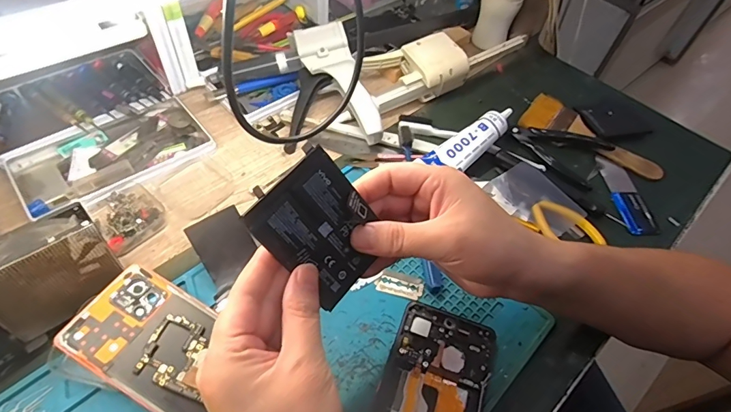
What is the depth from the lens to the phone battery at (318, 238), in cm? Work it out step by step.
Opposite edges: (278, 181), (365, 272)
True size across the view ≈ 7.7 cm
Size in the image = sqrt((365 - 278)^2 + (272 - 181)^2) = 126 px
Focal length ≈ 420 px
Distance = focal length * true size / size in the image = 420 * 7.7 / 126 = 25.7 cm
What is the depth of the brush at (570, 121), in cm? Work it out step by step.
Opposite edges: (523, 114), (664, 172)
True size across the view ≈ 18.1 cm
Size in the image = sqrt((664 - 523)^2 + (172 - 114)^2) = 152 px
Distance = focal length * true size / size in the image = 420 * 18.1 / 152 = 50.0 cm
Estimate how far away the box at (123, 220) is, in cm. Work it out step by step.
Opposite edges: (104, 237), (159, 201)
True size across the view ≈ 6.2 cm
Size in the image = sqrt((159 - 104)^2 + (237 - 201)^2) = 66 px
Distance = focal length * true size / size in the image = 420 * 6.2 / 66 = 39.5 cm
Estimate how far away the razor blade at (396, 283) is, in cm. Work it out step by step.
Opposite edges: (376, 281), (423, 293)
True size across the view ≈ 4.3 cm
Size in the image = sqrt((423 - 376)^2 + (293 - 281)^2) = 49 px
Distance = focal length * true size / size in the image = 420 * 4.3 / 49 = 36.9 cm
